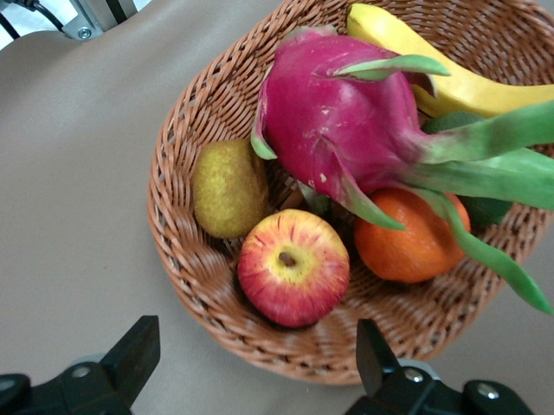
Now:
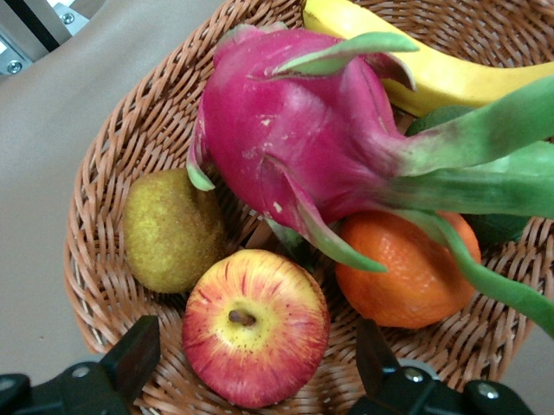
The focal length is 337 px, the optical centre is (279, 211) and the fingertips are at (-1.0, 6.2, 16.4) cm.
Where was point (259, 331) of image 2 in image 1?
[300, 269]
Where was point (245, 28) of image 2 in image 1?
[305, 29]
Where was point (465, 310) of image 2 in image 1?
[452, 273]
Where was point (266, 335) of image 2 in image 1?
[306, 272]
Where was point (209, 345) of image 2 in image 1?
[263, 276]
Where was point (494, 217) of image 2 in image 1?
[484, 202]
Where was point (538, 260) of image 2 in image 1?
[512, 240]
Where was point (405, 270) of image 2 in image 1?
[414, 234]
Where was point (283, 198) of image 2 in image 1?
[330, 171]
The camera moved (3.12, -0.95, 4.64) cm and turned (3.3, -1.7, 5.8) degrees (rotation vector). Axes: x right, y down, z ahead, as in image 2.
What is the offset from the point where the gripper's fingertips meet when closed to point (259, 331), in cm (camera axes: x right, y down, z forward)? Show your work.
Match in image 1: (300, 269)
Lens distortion: small
Corrected for the turn = (300, 269) rotated by (-3.3, 1.7, -5.8) degrees = (317, 286)
Shift in x = 317 - 259 = 58 px
Pixels from centre = 317 - 279 = 38 px
Depth = (focal length * move right - pixels from centre * move ahead) / shift = (337 * 3.12 - 38 * 4.64) / 58 = (1051.44 - 176.32) / 58 = 875.12 / 58 = 15.1 cm
Right of the camera = (x - centre x) * depth / focal length = (259 - 279) * 15.1 / 337 = -0.9 cm
Down from the camera = (y - centre y) * depth / focal length = (331 - 211) * 15.1 / 337 = 5.4 cm
Offset = (right, down, depth) - fingertips = (-0.9, 5.4, 15.1) - (-1.0, 6.2, 16.4) = (0.1, -0.8, -1.3) cm
Would closing now pinch that exact spot? yes
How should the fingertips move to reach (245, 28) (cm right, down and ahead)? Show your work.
Match in image 1: (305, 29)
Lens distortion: small
Corrected for the turn = (305, 29) rotated by (-3.3, 1.7, -5.8) degrees = (297, 51)
Shift in x = 297 - 245 = 52 px
Pixels from centre = 297 - 279 = 18 px
Depth = (focal length * move right - pixels from centre * move ahead) / shift = (337 * 3.12 - 18 * 4.64) / 52 = (1051.44 - 83.52) / 52 = 967.92 / 52 = 18.6 cm
Right of the camera = (x - centre x) * depth / focal length = (245 - 279) * 18.6 / 337 = -1.9 cm
Down from the camera = (y - centre y) * depth / focal length = (28 - 211) * 18.6 / 337 = -10.1 cm
Offset = (right, down, depth) - fingertips = (-1.9, -10.1, 18.6) - (-1.0, 6.2, 16.4) = (-0.9, -16.3, 2.2) cm
Would closing now pinch that exact spot? no
